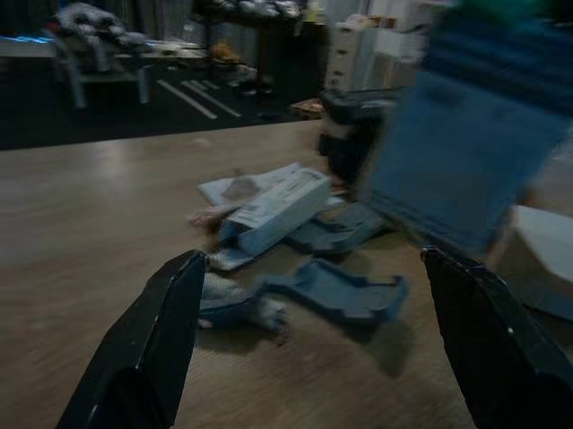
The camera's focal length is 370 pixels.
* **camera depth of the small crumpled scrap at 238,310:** 24.9 centimeters
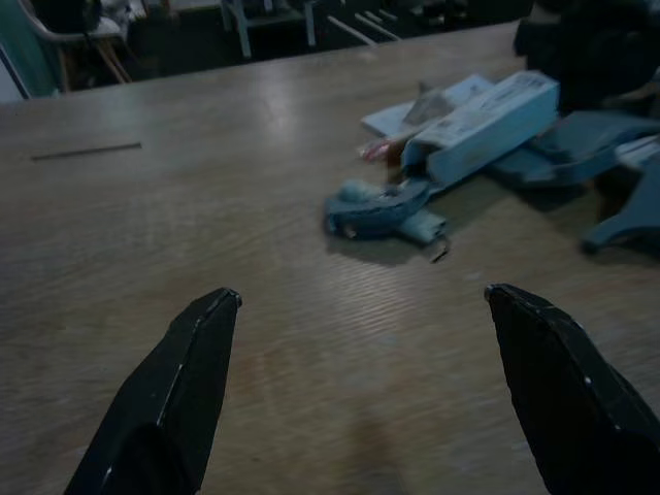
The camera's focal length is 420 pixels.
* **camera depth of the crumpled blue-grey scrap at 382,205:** 25.1 centimeters
